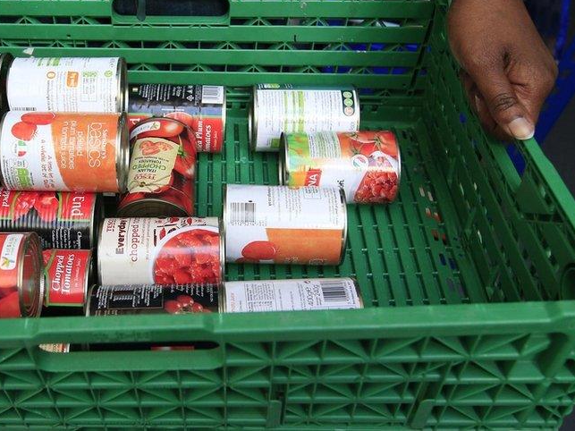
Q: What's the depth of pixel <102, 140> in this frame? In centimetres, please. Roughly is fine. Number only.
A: 66
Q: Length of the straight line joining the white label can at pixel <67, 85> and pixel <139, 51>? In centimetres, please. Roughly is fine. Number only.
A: 9
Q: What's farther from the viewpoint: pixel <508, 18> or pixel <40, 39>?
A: pixel <40, 39>
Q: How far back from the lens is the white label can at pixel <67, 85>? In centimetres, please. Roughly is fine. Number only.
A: 73
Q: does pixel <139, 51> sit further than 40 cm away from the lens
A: Yes
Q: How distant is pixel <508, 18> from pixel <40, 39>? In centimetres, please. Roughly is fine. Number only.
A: 41
